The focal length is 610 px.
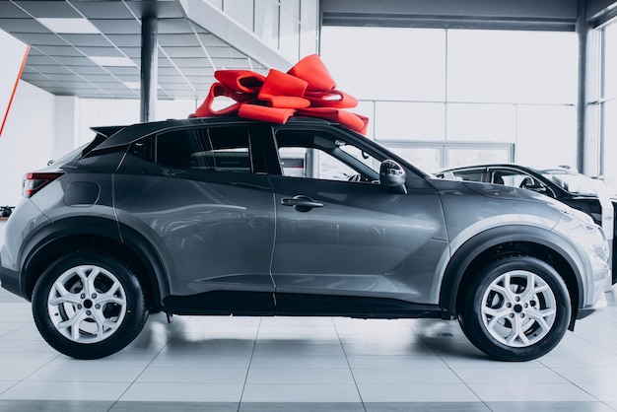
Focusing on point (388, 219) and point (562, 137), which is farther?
point (562, 137)

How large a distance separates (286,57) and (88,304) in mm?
10381

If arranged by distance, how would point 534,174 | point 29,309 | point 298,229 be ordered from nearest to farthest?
point 298,229 → point 29,309 → point 534,174

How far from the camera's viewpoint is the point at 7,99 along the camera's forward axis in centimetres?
293

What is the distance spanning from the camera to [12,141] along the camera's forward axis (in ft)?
54.1

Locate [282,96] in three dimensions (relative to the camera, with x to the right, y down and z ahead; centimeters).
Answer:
(-17, -70, 388)

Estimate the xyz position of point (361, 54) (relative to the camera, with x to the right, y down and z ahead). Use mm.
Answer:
(1381, -3961, 15859)

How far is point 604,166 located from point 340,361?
1469 cm

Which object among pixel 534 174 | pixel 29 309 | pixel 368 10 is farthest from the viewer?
pixel 368 10

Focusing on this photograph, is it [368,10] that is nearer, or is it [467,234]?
[467,234]

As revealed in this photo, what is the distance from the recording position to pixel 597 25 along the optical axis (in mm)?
16312

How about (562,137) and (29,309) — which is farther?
(562,137)

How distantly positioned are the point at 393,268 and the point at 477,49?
46.3 feet

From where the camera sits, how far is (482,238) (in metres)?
3.61

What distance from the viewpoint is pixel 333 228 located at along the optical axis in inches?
140

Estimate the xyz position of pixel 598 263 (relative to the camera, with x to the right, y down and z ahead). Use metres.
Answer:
(1.80, 0.36, 3.75)

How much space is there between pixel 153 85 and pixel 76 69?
249 inches

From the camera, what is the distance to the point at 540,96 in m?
16.1

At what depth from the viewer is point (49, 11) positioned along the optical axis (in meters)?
10.4

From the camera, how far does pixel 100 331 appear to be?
3.62 metres

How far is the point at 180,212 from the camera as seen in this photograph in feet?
11.8

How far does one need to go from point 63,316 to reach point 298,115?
75.7 inches

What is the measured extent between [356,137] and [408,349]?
4.87 feet
